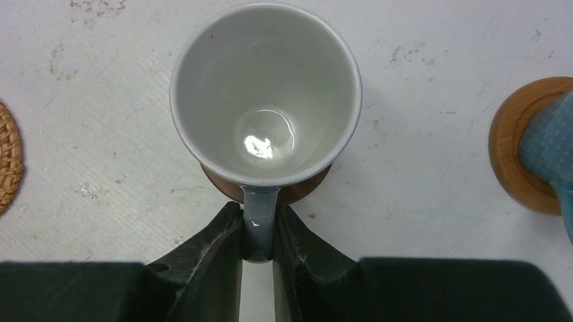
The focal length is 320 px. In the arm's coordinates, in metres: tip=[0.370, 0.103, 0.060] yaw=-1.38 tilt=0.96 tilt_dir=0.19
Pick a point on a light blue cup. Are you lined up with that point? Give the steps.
Light blue cup: at (546, 142)
Going straight down, the gripper lands at: (257, 211)
Offset right in the image ≈ 0.163 m
Offset up in the image ≈ 0.038 m
Image right, in the arm's axes = (cos(yaw), sin(yaw)) = (cos(-1.38), sin(-1.38)) = (0.190, -0.982)
Image up, in the arm's axes = (-sin(yaw), cos(yaw)) = (0.982, 0.190)
Move = offset right * image right + offset up * image up = 0.163 * (0.190, -0.982) + 0.038 * (0.982, 0.190) = (0.068, -0.153) m
Goal = tip + move = (0.370, 0.103) + (0.068, -0.153) = (0.438, -0.050) m
Length of the move = sqrt(0.068^2 + (-0.153)^2) = 0.167 m
Lined up (within 0.02 m)? 0.167 >= 0.02, so no
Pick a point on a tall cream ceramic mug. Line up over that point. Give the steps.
Tall cream ceramic mug: at (266, 83)
Going straight down, the gripper lands at: (257, 211)
Offset right in the image ≈ 0.004 m
Offset up in the image ≈ 0.059 m
Image right, in the arm's axes = (cos(yaw), sin(yaw)) = (cos(-1.38), sin(-1.38)) = (0.190, -0.982)
Image up, in the arm's axes = (-sin(yaw), cos(yaw)) = (0.982, 0.190)
Move = offset right * image right + offset up * image up = 0.004 * (0.190, -0.982) + 0.059 * (0.982, 0.190) = (0.059, 0.007) m
Goal = tip + move = (0.370, 0.103) + (0.059, 0.007) = (0.429, 0.110) m
Length of the move = sqrt(0.059^2 + 0.007^2) = 0.059 m
Already lined up (within 0.02 m)? 0.059 >= 0.02, so no
